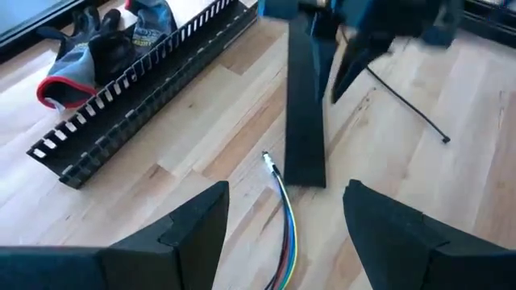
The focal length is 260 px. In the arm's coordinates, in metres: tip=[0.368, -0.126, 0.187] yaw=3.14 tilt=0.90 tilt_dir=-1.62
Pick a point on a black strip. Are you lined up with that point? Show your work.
Black strip: pixel (305, 169)
Going straight down, the gripper lands at: (259, 261)
Gap right in the image ~ 0.057 m
Gap up in the image ~ 0.107 m
Image right, in the arm's axes = (cos(yaw), sin(yaw)) = (cos(3.14), sin(3.14)) = (-1.000, 0.002)
Image up, in the arm's axes = (-sin(yaw), cos(yaw)) = (-0.002, -1.000)
Move = gap right * image right + gap up * image up = 0.057 * (-1.000, 0.002) + 0.107 * (-0.002, -1.000) = (-0.057, -0.107) m
Goal = tip + move = (0.368, -0.126) + (-0.057, -0.107) = (0.311, -0.233) m
Distance to move = sqrt((-0.057)**2 + (-0.107)**2) = 0.121 m
Lined up (within 0.02 m)? 0.121 >= 0.02, so no
